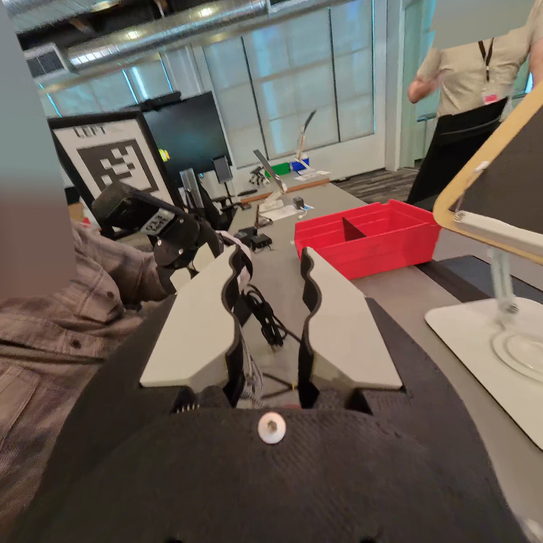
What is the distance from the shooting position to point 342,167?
495.5 centimetres

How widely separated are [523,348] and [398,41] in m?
5.549

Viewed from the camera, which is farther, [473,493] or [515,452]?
[515,452]

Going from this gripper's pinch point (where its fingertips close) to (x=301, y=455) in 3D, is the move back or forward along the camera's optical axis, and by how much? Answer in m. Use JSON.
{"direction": "back", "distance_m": 0.107}

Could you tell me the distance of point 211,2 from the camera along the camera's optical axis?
3.279 meters

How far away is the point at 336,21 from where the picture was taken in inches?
154.86

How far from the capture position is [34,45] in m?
3.369

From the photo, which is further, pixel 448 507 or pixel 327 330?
pixel 327 330

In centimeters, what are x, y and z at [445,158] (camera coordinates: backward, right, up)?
(-103.5, 79.2, 51.5)

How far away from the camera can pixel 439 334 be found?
1.137 feet

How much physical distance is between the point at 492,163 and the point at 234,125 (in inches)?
206.25

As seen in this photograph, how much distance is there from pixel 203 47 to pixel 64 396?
5.648m

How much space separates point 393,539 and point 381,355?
1.59 inches

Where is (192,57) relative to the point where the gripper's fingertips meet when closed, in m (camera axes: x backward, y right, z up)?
(-3.680, -1.325, 3.584)

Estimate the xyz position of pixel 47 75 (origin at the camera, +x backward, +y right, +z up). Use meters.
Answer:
(-3.446, -3.390, 2.967)

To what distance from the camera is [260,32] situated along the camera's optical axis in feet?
13.032

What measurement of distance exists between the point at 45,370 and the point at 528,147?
1.961 ft

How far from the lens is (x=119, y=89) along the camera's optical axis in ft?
13.562

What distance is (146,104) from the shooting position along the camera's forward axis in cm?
303.7

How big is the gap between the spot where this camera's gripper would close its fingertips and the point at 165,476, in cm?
12.4

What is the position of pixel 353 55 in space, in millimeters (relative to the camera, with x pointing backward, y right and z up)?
(-4153, 1498, 3936)

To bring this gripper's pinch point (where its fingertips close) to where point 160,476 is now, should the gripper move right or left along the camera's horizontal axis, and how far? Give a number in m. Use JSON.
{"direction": "left", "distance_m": 0.021}

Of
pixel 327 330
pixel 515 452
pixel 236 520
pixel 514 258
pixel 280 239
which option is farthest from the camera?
pixel 280 239

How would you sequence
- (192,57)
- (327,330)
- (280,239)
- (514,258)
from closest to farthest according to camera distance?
1. (327,330)
2. (514,258)
3. (280,239)
4. (192,57)

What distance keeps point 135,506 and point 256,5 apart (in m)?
5.025

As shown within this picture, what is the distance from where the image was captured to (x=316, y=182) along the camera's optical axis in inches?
73.20
